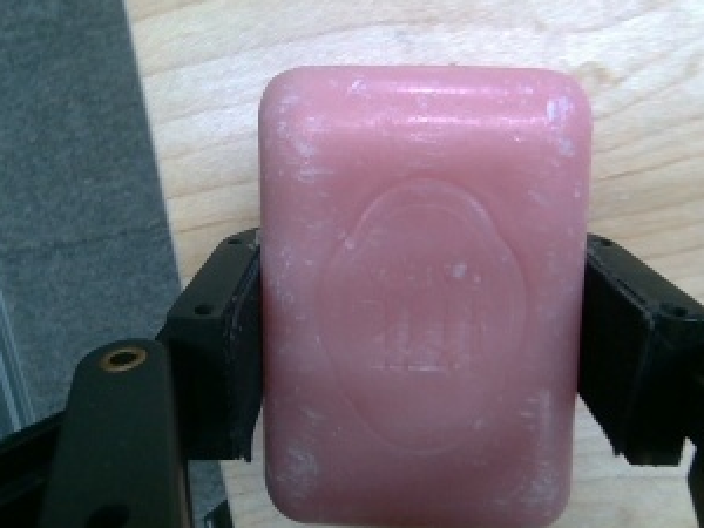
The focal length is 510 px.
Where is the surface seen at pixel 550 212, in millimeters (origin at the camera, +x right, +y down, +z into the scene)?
(28, -7, 71)

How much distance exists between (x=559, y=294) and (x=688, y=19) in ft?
0.24

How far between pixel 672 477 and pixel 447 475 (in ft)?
0.23

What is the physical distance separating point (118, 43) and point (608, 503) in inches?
34.32

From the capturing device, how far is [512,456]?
0.08m

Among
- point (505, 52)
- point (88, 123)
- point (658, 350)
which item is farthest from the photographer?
point (88, 123)

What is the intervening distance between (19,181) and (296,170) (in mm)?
930

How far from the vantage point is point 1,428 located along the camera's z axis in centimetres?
88.6

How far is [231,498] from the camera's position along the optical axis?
12.2cm

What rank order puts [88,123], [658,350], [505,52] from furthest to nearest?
[88,123] > [505,52] > [658,350]

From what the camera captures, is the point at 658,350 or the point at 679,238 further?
the point at 679,238

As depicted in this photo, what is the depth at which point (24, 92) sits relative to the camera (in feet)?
2.64

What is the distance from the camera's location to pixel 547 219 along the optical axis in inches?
2.80

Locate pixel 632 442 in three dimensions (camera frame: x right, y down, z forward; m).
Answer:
(0.038, 0.024, 0.069)

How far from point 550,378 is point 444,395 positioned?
1.6cm

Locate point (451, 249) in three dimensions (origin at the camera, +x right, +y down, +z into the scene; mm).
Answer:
(14, -2, 69)

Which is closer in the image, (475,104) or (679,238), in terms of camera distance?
(475,104)

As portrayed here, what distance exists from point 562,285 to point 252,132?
7.4 cm

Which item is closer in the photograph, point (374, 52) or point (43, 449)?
point (43, 449)

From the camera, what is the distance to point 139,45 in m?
0.11

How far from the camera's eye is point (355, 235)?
0.229ft

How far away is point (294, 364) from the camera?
0.245ft

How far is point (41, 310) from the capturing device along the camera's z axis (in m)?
0.85
